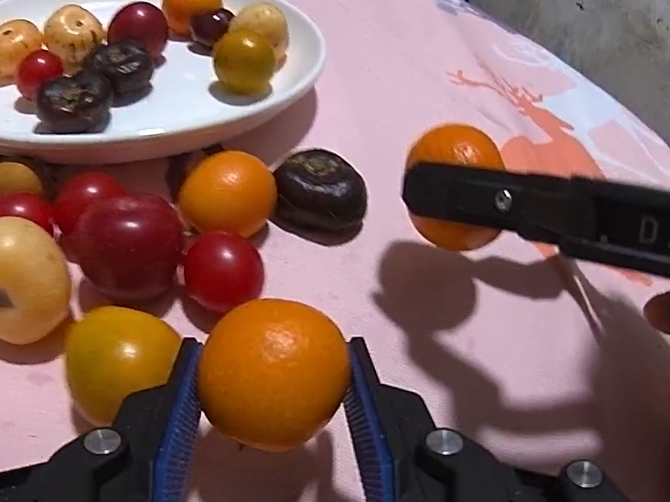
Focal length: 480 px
Measuring how far the red plum is from the dark fruit located at <318, 189>, with the tape's end hooked on the red plum, which way does the tape run across the photo: right or left?

right

Does the yellow fruit located at <119, 359> fall short of being as far from the camera as the dark fruit located at <318, 189>?

yes

If a vertical crop line were drawn between the dark fruit located at <318, 189> and the red plum, which side, right or left, should you keep to retain the dark fruit located at <318, 189>?

right

In a depth map where nearer surfaces are rendered brighter, which of the dark fruit located at <318, 189> or the yellow fruit located at <119, 359> would appear darker?

the dark fruit

If you stood behind the camera looking the way it points, which hand would be on the side of the yellow fruit located at <119, 359>: left or right?

left

Would turning the camera right swing it toward or away from the yellow fruit located at <119, 359>?

away from

